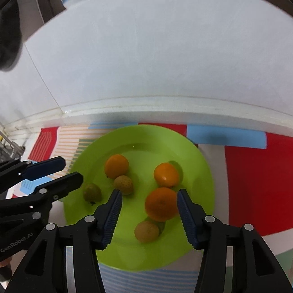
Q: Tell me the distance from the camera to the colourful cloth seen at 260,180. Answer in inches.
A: 6.2 inches
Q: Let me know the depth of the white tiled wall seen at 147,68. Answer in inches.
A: 7.0 inches
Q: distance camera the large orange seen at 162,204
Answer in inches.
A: 5.5 inches
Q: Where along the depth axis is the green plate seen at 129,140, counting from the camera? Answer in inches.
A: 9.0 inches
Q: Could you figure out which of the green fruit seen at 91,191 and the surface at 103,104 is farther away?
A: the surface at 103,104
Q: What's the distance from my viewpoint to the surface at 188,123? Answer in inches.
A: 8.9 inches
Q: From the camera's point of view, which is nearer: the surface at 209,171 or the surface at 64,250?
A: the surface at 64,250
